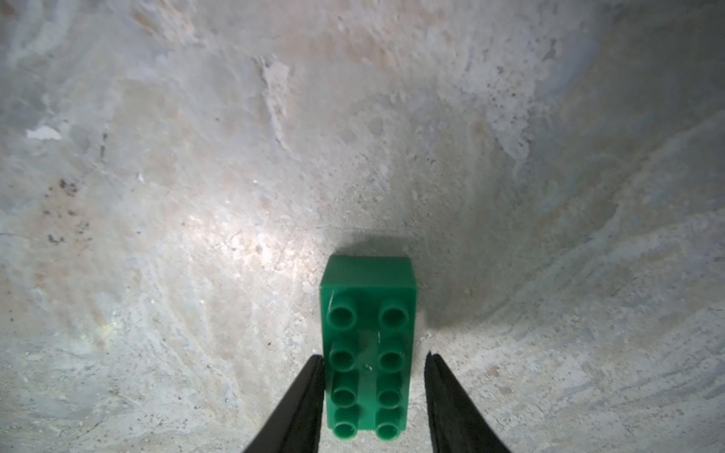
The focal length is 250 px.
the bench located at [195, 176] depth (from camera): 4 in
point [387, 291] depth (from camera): 3 in
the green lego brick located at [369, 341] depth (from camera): 3 in
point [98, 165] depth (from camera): 3 in
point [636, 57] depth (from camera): 3 in
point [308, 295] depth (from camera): 4 in
